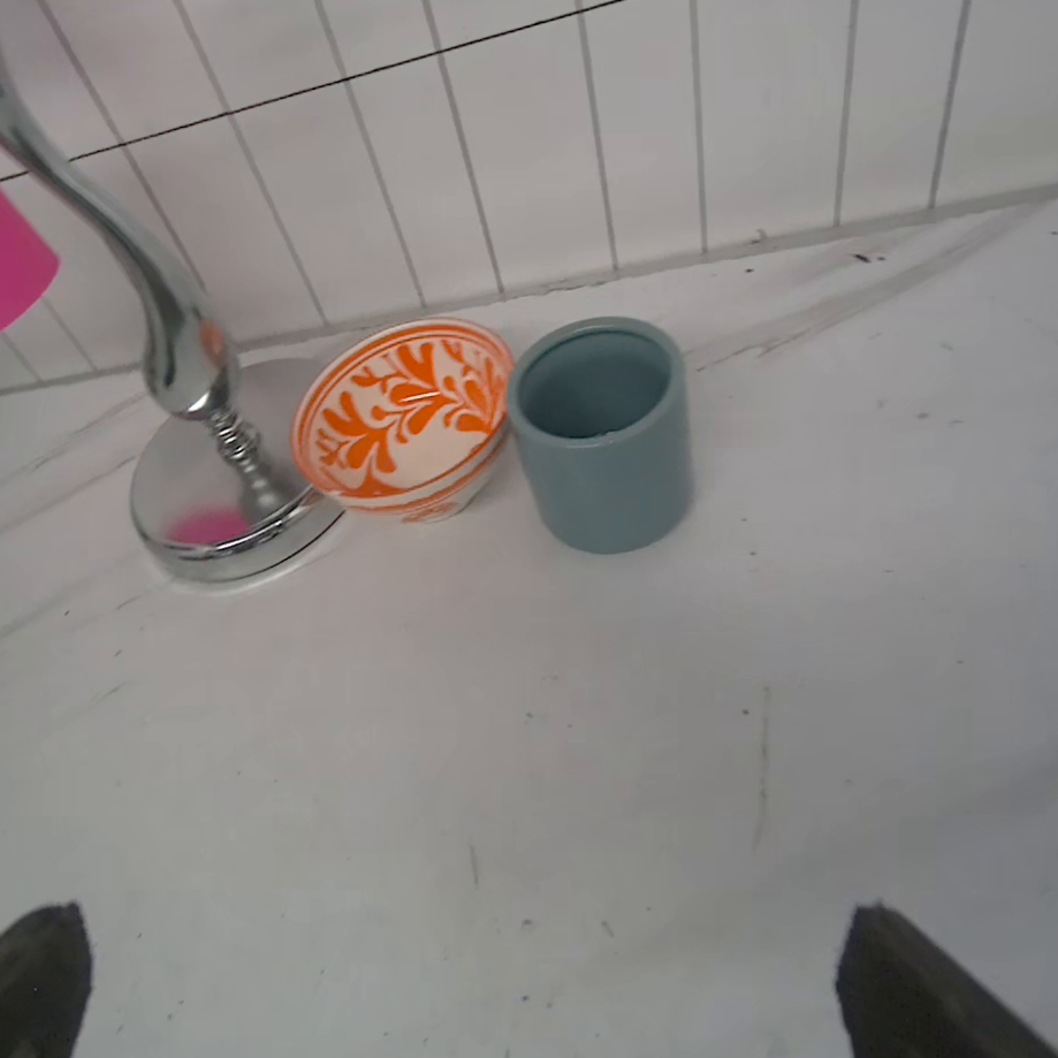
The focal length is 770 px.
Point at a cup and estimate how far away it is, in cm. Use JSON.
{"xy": [598, 385], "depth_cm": 35.3}
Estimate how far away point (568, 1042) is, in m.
0.249
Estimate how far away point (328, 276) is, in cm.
54.3
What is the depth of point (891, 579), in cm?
31.3
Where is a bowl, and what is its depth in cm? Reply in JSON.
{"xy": [405, 409], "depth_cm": 42.2}
